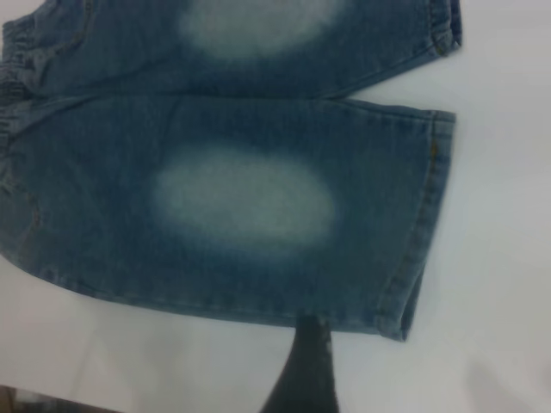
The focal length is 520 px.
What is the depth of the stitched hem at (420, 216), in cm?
41.9
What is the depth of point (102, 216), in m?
0.525
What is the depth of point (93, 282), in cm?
50.6
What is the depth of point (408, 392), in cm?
39.2
